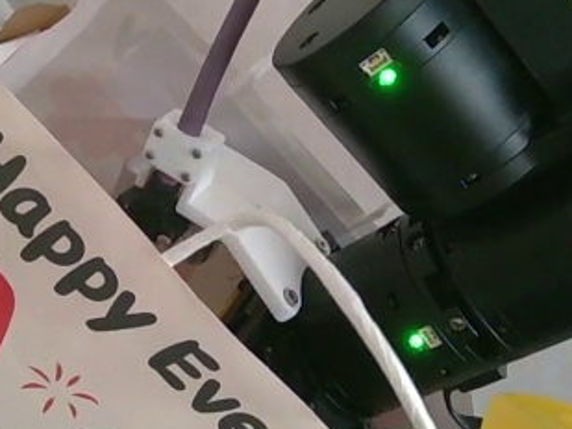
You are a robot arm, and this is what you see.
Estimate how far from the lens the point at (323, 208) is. That's 31.5 centimeters.
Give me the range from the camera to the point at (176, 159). Somewhere near 22.9 centimeters.
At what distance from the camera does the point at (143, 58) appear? It's roughly 28.8 centimeters from the lens.
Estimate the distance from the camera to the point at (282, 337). Looks like 23.9 centimeters.
